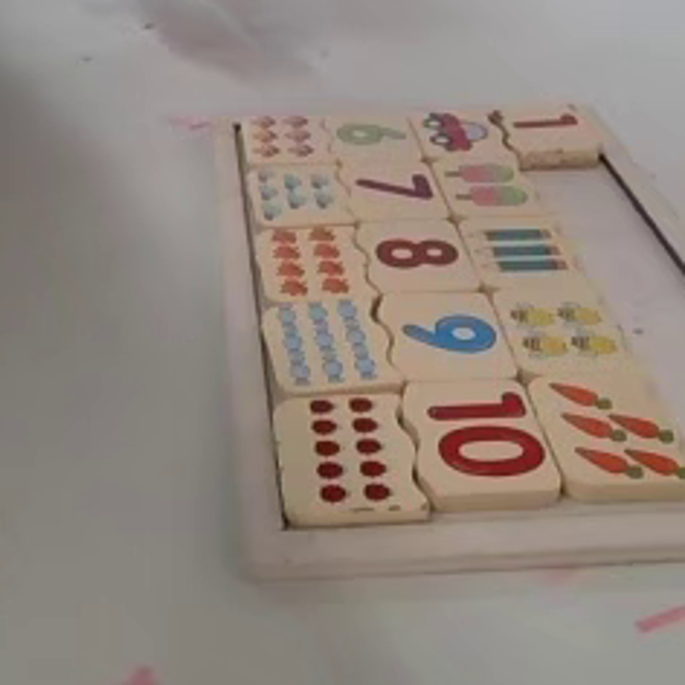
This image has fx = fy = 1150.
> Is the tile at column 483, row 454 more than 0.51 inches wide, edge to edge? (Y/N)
Y
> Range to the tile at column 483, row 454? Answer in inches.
Approximately 9.2 inches
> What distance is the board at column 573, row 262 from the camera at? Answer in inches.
Approximately 11.6 inches
